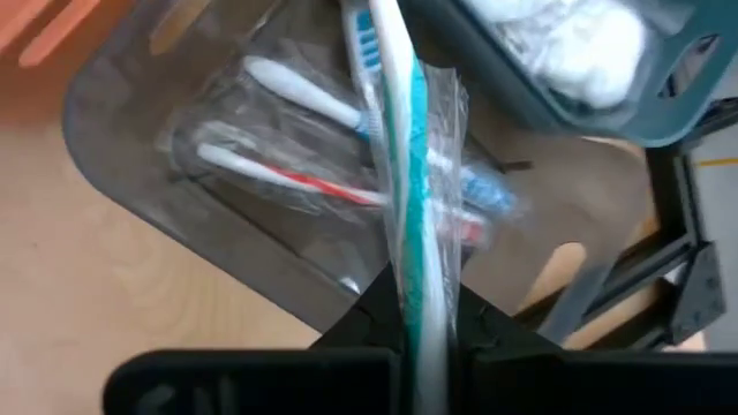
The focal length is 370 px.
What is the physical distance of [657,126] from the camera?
182mm

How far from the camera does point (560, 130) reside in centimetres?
19.7

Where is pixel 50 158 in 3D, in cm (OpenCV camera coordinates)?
(-14.0, -2.1, 16.1)

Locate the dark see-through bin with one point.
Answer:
(140, 128)

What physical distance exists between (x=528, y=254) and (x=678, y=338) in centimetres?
14.1

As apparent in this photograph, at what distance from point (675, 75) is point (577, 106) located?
54 millimetres

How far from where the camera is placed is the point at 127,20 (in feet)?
0.511

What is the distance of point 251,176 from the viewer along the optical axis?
176 millimetres

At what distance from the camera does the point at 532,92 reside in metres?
0.182

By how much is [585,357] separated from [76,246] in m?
0.201

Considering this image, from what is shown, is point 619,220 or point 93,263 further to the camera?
point 619,220

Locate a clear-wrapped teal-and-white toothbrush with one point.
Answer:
(406, 151)

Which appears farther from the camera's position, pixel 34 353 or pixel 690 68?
pixel 690 68

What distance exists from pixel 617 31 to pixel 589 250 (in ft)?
0.451

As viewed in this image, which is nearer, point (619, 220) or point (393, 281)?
point (393, 281)

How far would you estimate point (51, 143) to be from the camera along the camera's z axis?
0.160m

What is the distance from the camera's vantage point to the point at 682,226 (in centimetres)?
26.5

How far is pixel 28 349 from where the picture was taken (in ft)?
0.533

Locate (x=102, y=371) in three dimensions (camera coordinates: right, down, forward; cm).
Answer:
(-12.6, 7.7, 17.2)
